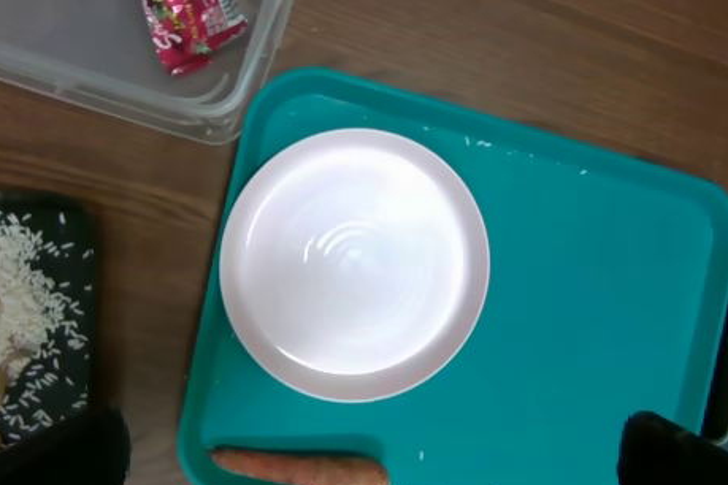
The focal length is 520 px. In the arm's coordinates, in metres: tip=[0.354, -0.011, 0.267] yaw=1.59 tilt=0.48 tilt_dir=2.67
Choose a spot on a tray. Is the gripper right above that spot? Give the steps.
Tray: pixel (590, 347)
Where the gripper would land: (281, 283)
Gap right in the picture ~ 0.249 m
Gap up in the picture ~ -0.057 m
Picture right, in the arm's axes = (cos(yaw), sin(yaw)) = (cos(1.59), sin(1.59)) = (-0.019, 1.000)
Picture up, in the arm's axes = (-sin(yaw), cos(yaw)) = (-1.000, -0.019)
Move = gap right * picture right + gap up * picture up = 0.249 * (-0.019, 1.000) + (-0.057) * (-1.000, -0.019) = (0.052, 0.250) m
Goal = tip + move = (0.354, -0.011) + (0.052, 0.250) = (0.406, 0.239) m
Length of the move = sqrt(0.052**2 + 0.250**2) = 0.255 m
Lined up (within 0.02 m)? 0.255 >= 0.02, so no
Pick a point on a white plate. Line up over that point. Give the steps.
White plate: pixel (354, 260)
Where the gripper would land: (281, 283)
Gap right in the picture ~ 0.050 m
Gap up in the picture ~ 0.016 m
Picture right, in the arm's axes = (cos(yaw), sin(yaw)) = (cos(1.59), sin(1.59)) = (-0.019, 1.000)
Picture up, in the arm's axes = (-sin(yaw), cos(yaw)) = (-1.000, -0.019)
Move = gap right * picture right + gap up * picture up = 0.050 * (-0.019, 1.000) + 0.016 * (-1.000, -0.019) = (-0.017, 0.050) m
Goal = tip + move = (0.354, -0.011) + (-0.017, 0.050) = (0.337, 0.039) m
Length of the move = sqrt((-0.017)**2 + 0.050**2) = 0.053 m
Lined up already (within 0.02 m)? 0.053 >= 0.02, so no
